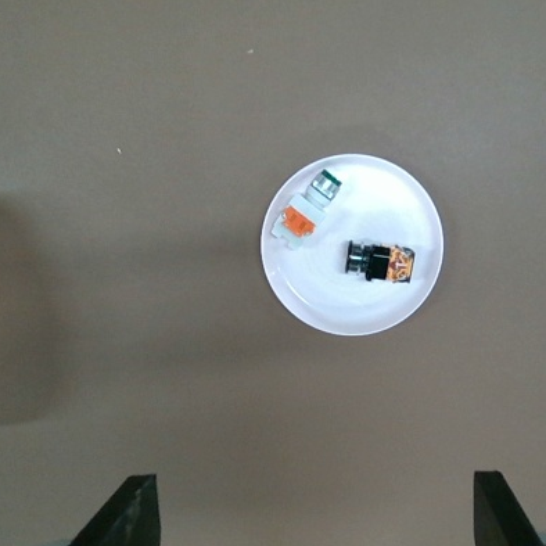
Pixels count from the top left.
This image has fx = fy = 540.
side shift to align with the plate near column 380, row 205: 4.4 centimetres right
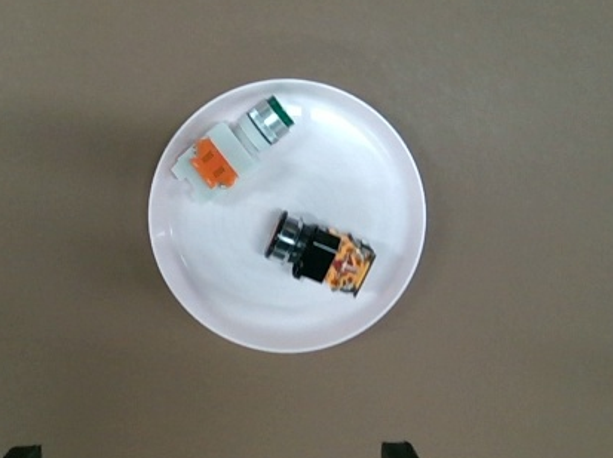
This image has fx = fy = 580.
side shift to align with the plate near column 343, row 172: 7.6 centimetres right
